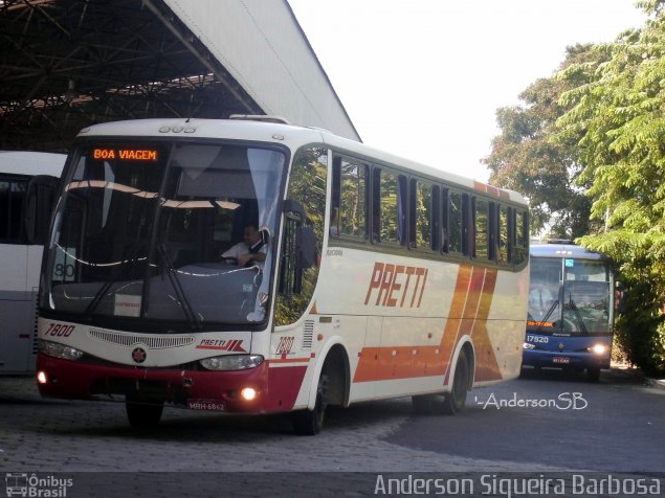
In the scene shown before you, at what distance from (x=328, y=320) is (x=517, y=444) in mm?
2462

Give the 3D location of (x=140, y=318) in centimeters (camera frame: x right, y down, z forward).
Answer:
(-180, 65, 1233)

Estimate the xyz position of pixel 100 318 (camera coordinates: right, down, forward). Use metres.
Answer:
(-2.21, 0.66, 12.48)

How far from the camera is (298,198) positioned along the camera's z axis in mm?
13055

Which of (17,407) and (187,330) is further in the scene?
(17,407)

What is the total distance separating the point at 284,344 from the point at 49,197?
132 inches

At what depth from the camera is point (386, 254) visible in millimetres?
15617

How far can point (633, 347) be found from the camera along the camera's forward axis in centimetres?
3310

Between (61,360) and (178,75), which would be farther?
(178,75)

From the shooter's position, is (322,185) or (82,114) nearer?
(322,185)

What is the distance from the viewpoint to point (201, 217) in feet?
40.9

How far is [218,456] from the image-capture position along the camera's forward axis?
11.4 meters

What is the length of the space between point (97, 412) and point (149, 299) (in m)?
4.19

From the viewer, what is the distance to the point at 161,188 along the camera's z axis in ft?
41.3

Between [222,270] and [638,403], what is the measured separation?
13.1 meters

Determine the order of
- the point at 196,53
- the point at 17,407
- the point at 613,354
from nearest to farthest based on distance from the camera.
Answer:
1. the point at 17,407
2. the point at 196,53
3. the point at 613,354

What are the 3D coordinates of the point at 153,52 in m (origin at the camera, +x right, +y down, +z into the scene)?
(-4.05, -4.44, 29.75)

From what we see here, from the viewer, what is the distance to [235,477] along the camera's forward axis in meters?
9.86

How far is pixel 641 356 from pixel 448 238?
15866 millimetres

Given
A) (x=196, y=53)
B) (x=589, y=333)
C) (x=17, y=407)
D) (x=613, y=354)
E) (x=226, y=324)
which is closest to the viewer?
(x=226, y=324)

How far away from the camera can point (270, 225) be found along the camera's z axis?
12.5 m

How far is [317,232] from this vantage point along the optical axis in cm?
1360

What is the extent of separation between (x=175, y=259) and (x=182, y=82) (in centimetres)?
2353
